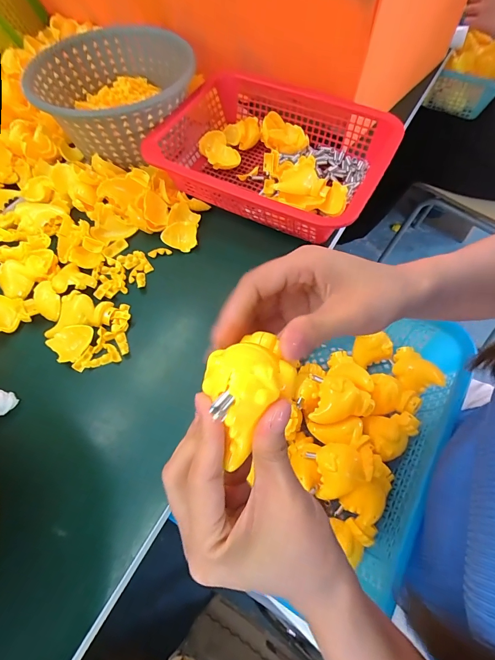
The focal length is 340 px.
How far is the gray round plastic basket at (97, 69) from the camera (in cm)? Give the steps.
Opposite edges: (21, 78), (192, 78)
Actual span ≈ 24.6 cm
Apparent span = 192 − 21 = 171 px
Distance = focal length × actual span / apparent span = 340 × 24.6 / 171 = 48.9 cm
